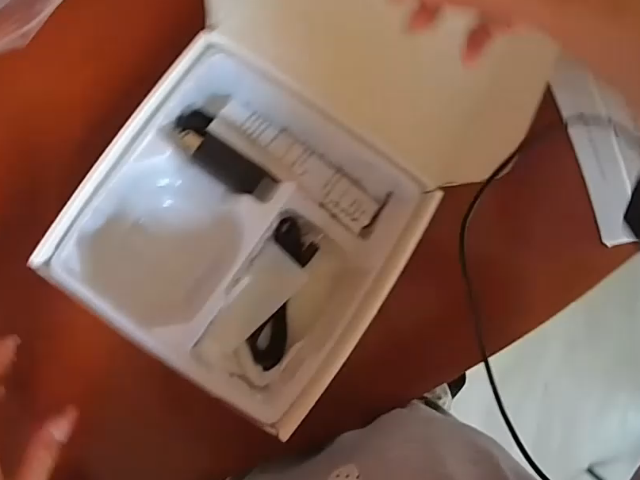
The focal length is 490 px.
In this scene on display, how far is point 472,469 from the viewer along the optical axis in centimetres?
21.1

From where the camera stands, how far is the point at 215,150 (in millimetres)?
303

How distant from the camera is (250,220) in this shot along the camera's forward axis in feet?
0.890

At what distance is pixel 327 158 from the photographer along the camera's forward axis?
31.9cm

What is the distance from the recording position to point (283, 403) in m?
0.273

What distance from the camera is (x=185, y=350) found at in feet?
0.848

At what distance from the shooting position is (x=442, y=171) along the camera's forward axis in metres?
0.294

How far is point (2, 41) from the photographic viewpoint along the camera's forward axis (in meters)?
0.259
